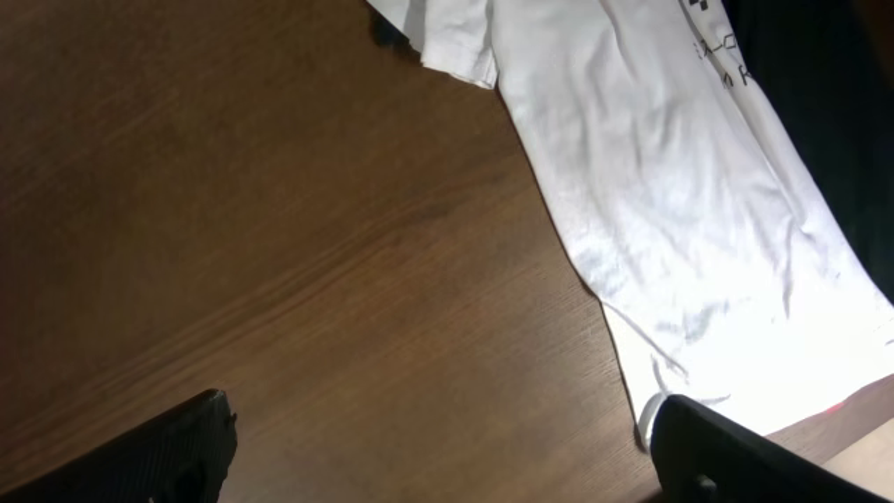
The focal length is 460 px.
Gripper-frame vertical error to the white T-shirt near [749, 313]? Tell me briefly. Move the gripper 5.4 inches down.
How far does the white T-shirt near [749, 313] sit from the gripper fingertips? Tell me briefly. That's about 15.2 inches.
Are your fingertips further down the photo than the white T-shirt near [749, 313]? Yes.
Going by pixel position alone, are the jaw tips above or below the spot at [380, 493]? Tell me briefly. In the picture, the jaw tips are above the spot at [380, 493].
